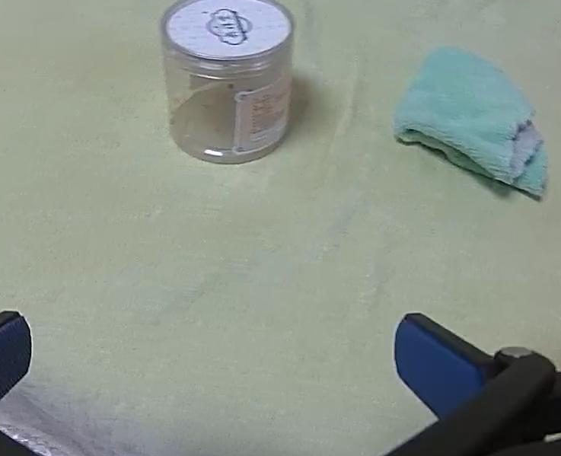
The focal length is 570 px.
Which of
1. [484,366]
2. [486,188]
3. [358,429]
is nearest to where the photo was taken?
[484,366]

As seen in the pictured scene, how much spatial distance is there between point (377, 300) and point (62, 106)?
28.9 centimetres

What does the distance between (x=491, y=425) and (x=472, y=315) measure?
0.817 ft

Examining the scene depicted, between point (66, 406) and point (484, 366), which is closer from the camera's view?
point (484, 366)

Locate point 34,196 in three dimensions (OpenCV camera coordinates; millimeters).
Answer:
(-166, -20, 357)

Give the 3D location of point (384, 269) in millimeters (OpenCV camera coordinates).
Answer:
(63, 25, 334)

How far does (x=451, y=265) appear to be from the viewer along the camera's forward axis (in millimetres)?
339

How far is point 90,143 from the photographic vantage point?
1.296 ft

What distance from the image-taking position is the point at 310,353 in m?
0.295

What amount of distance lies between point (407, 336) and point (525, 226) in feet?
0.880

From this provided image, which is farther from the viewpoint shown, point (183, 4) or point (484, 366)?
point (183, 4)

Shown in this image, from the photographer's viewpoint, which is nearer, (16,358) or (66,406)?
(16,358)

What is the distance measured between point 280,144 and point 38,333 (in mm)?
212

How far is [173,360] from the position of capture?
28.7cm

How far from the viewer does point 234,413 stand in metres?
0.271

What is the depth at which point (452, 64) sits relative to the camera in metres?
0.436

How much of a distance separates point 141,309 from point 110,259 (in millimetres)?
42

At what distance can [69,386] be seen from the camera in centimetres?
27.6

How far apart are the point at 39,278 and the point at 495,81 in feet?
1.191

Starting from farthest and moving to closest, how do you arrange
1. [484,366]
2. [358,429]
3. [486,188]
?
[486,188] → [358,429] → [484,366]

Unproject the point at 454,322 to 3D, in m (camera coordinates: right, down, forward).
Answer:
(0.101, 0.055, 0.312)

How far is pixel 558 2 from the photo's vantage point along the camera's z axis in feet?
1.954

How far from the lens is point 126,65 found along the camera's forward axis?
464mm
